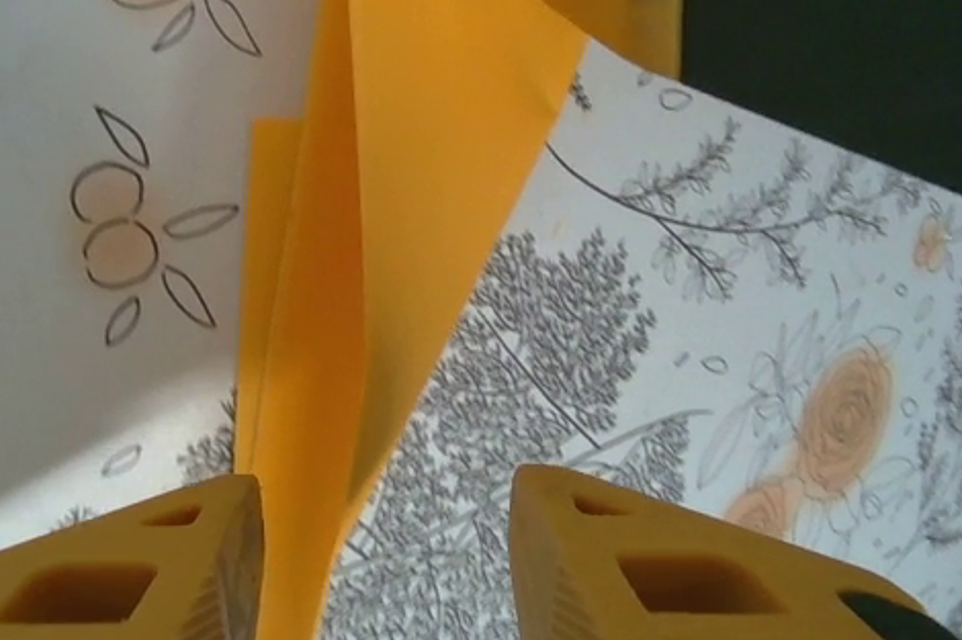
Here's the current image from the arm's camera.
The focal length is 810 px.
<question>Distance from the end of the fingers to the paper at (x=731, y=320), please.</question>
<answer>0.108 m</answer>
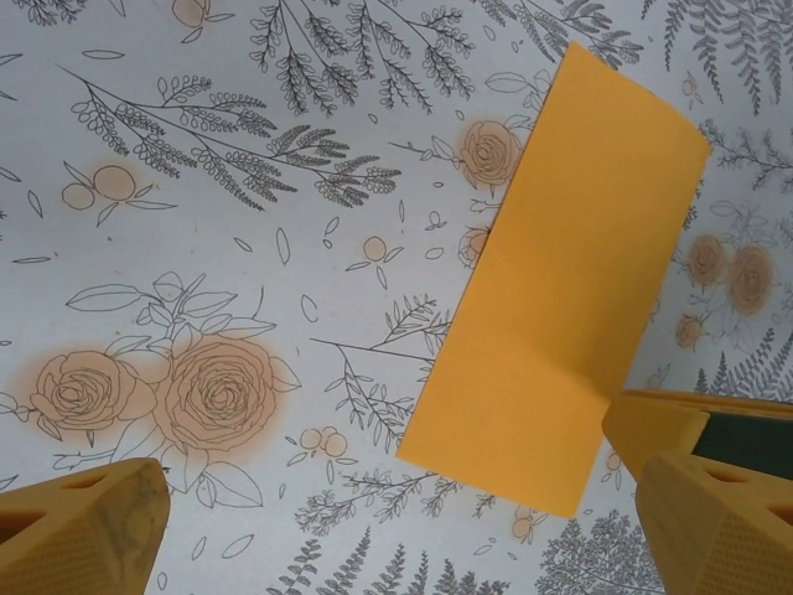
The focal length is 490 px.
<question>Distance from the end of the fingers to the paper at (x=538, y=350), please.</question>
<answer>0.146 m</answer>
